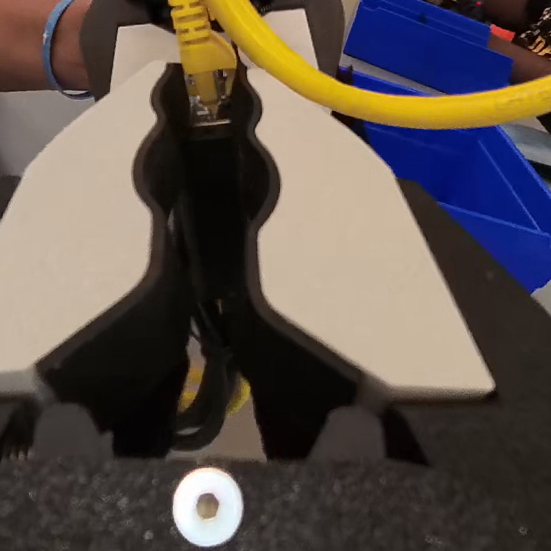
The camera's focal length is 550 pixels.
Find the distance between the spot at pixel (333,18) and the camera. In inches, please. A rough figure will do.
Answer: 7 inches
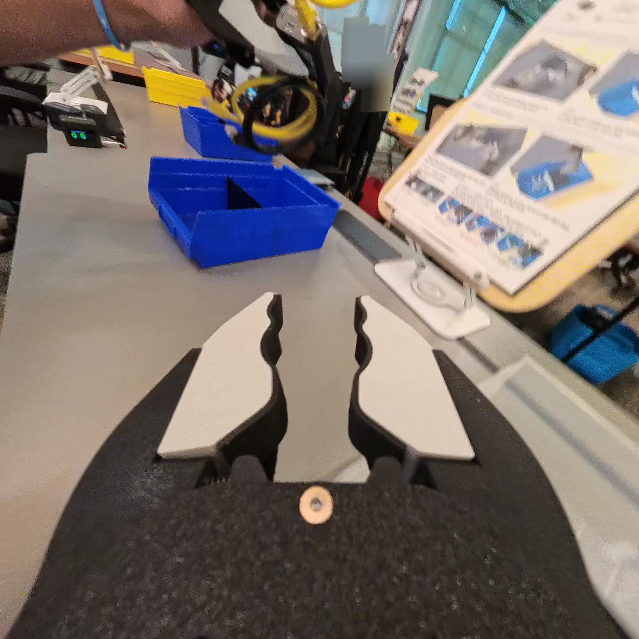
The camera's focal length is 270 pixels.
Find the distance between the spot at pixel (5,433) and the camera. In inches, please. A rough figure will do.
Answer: 9 inches
